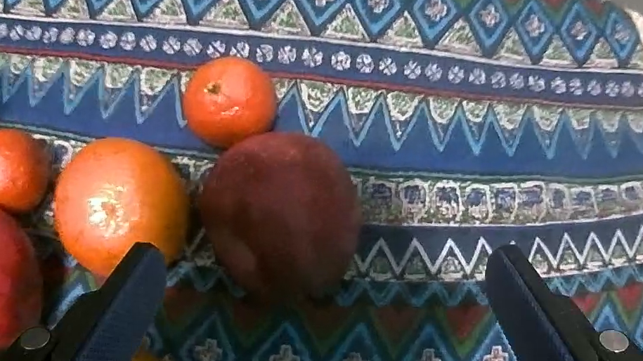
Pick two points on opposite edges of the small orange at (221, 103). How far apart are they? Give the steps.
Real size ~ 4.5 cm
Endpoints: (186, 118), (271, 82)
Size in pixels = sqrt((271 - 186)**2 + (118 - 82)**2) = 92 px
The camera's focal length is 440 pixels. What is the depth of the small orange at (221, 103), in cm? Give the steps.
Distance = focal length * real size / size in pixels = 440 * 4.5 / 92 = 21.5 cm
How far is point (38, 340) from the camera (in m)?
0.066
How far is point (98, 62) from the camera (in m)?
0.237
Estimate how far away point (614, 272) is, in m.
0.206
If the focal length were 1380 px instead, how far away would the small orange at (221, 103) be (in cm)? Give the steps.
Distance = focal length * real size / size in pixels = 1380 * 4.5 / 92 = 67.5 cm
